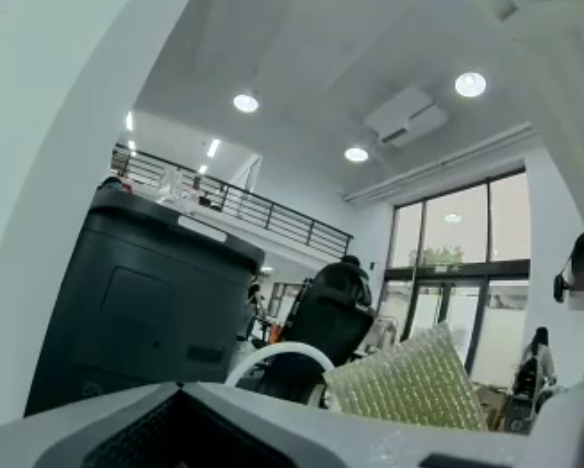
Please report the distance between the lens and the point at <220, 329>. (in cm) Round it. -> 69 centimeters.
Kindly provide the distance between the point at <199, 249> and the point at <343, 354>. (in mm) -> About 855 millimeters, straight-line.
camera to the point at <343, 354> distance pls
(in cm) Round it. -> It's about 118 centimeters away.
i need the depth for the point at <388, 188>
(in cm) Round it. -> 755 centimeters, roughly.
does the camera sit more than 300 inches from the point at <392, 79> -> no
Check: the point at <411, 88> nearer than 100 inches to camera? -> no
